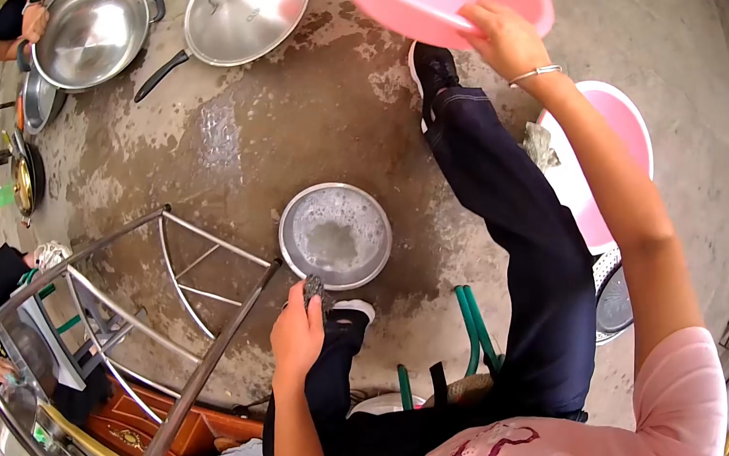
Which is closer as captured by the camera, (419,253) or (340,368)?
(340,368)

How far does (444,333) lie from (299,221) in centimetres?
51.2

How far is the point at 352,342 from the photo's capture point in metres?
0.643

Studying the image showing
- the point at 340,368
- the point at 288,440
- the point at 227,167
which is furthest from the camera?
the point at 227,167

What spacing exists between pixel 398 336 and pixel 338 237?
35.3 cm

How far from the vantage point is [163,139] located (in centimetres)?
66.9

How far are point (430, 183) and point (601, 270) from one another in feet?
1.646

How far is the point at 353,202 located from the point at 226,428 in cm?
104.9

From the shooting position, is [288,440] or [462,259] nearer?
[288,440]

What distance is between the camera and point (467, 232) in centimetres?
70.5

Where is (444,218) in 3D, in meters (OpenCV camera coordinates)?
(0.189, -0.024, 0.696)

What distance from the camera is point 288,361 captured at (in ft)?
1.142

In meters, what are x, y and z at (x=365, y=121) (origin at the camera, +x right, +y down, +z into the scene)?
(0.001, -0.236, 0.639)

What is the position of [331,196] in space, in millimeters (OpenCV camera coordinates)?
(-73, -71, 662)

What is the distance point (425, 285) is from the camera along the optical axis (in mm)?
756

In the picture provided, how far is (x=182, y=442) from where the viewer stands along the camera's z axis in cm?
74.6

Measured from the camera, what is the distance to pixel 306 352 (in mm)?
357

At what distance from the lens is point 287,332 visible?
14.51 inches

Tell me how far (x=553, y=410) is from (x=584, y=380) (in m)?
0.069

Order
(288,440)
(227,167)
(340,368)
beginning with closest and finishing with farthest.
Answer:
(288,440) < (340,368) < (227,167)

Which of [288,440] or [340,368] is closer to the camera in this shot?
[288,440]

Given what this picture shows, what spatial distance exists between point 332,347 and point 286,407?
0.813 feet

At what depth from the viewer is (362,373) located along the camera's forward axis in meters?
0.885
